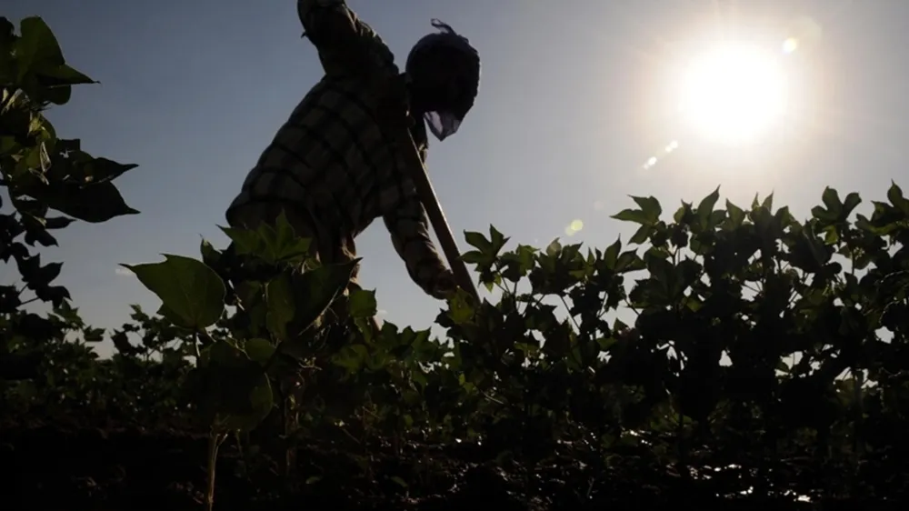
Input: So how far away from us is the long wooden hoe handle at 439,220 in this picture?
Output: 80.4 in
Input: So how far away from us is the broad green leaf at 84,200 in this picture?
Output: 41.5 in
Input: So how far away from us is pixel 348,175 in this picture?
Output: 88.7 in
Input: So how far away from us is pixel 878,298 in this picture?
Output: 52.8 in
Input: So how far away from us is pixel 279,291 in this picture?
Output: 39.6 in
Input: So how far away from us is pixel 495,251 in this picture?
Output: 58.5 in
